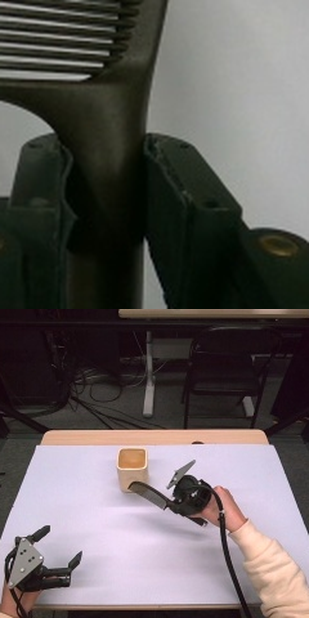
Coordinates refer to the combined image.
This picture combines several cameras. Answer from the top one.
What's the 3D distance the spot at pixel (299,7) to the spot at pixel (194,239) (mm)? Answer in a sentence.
The Euclidean distance from the spot at pixel (299,7) to the spot at pixel (194,239) measures 162 mm.
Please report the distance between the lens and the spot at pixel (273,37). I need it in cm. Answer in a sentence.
The depth of the spot at pixel (273,37) is 19.9 cm.
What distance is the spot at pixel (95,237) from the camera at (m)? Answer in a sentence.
The distance between the lens and the spot at pixel (95,237) is 0.085 m.
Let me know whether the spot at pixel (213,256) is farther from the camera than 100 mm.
No
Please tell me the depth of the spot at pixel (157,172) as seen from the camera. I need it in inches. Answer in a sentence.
From where the picture was taken, the spot at pixel (157,172) is about 3.3 in away.
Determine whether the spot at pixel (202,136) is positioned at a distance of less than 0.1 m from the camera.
No
